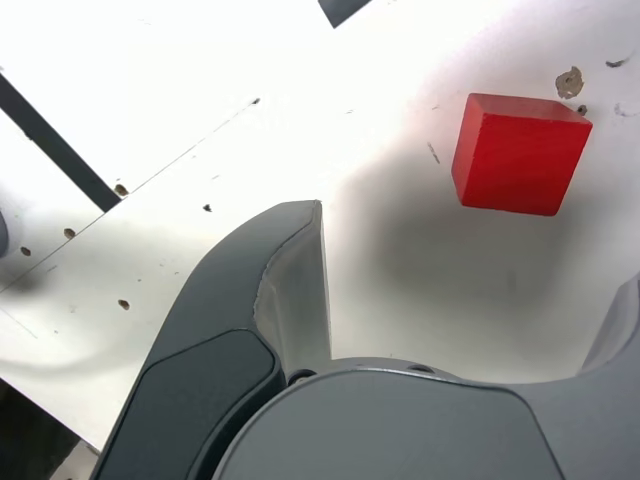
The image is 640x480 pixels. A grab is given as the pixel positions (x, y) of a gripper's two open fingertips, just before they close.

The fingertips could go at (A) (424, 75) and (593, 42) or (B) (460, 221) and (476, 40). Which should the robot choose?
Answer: B

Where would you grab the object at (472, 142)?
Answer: [[484, 216], [536, 52]]

